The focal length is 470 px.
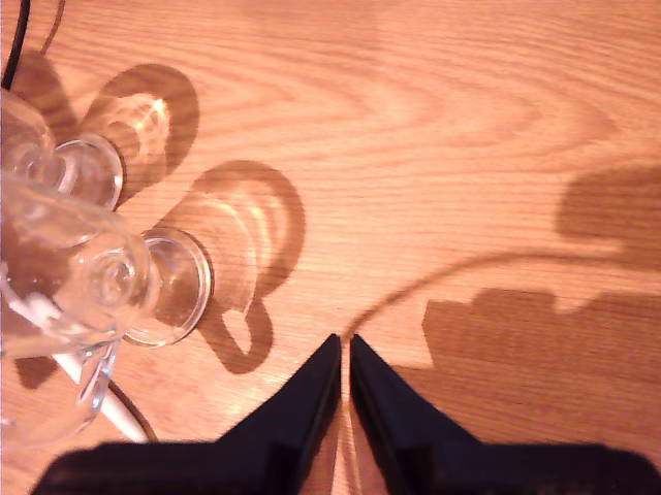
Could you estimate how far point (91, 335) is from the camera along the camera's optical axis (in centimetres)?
16.3

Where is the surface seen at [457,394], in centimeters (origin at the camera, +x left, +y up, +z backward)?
(-4.6, -5.7, -18.2)

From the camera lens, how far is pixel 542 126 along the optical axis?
0.628 ft

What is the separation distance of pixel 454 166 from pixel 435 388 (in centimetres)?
9.1

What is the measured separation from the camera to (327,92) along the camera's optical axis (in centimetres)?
21.8

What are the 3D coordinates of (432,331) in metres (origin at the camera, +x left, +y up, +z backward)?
(-0.038, -0.034, -0.188)

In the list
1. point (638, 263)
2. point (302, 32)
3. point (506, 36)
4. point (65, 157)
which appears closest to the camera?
point (638, 263)

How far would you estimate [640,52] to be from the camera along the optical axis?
0.614ft

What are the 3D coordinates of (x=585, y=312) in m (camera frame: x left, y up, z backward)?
(-0.092, -0.024, -0.176)

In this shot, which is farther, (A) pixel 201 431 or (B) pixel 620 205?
(A) pixel 201 431

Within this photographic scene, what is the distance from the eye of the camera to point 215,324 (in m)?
0.212

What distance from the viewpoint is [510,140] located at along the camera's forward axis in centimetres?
19.4

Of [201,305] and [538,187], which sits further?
[201,305]

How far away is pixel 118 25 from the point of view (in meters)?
0.255

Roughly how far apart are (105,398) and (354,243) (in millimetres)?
133

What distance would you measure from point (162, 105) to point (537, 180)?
0.182 meters

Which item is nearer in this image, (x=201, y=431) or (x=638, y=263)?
(x=638, y=263)

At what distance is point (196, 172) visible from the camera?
228mm

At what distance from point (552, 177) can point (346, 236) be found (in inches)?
3.38

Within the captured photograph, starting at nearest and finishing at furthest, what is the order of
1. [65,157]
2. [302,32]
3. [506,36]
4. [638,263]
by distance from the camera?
[638,263], [506,36], [302,32], [65,157]

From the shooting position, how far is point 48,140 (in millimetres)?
252

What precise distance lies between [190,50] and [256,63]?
0.039 metres
